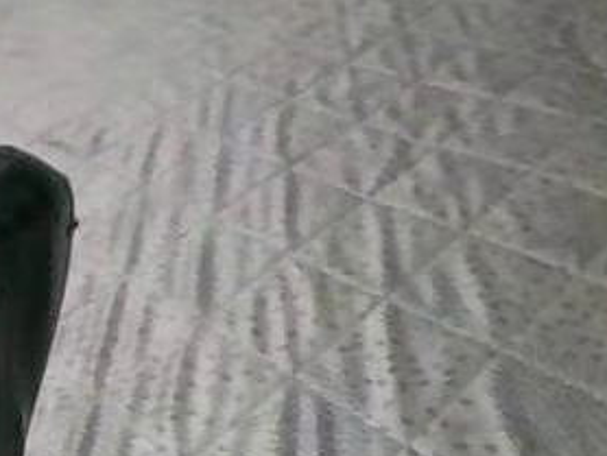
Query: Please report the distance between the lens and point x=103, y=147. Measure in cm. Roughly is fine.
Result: 92 centimeters or so.
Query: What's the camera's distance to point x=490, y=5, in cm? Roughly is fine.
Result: 102 centimeters.
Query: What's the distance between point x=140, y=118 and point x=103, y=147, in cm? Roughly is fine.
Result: Around 6 centimeters.
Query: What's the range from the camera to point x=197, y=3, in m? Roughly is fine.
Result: Looks like 1.18 meters.
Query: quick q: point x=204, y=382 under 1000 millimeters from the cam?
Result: Yes
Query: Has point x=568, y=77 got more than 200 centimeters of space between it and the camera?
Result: No
